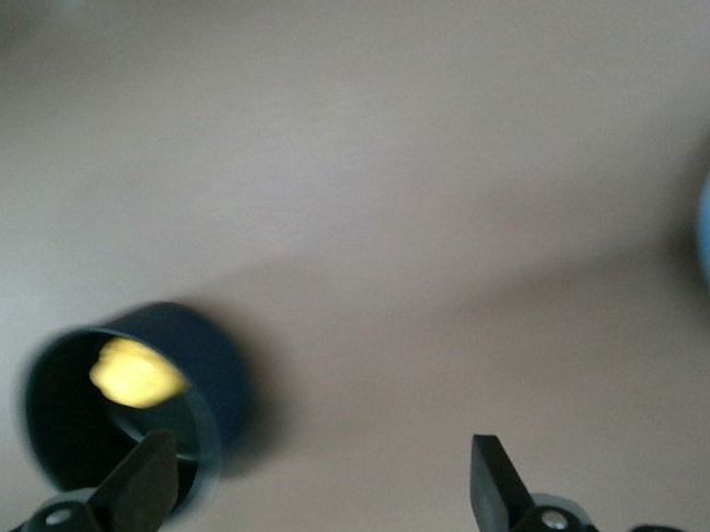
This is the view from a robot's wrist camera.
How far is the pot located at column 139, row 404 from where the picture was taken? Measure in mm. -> about 427 millimeters
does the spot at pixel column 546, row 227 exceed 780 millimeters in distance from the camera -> no
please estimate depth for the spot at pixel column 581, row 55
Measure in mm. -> about 328 millimeters
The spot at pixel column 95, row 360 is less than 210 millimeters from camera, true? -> no
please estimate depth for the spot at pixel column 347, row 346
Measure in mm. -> about 413 millimeters
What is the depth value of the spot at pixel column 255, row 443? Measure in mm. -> about 454 millimeters
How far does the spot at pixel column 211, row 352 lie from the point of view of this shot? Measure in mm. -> about 402 millimeters
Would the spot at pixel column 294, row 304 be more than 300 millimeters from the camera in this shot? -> yes
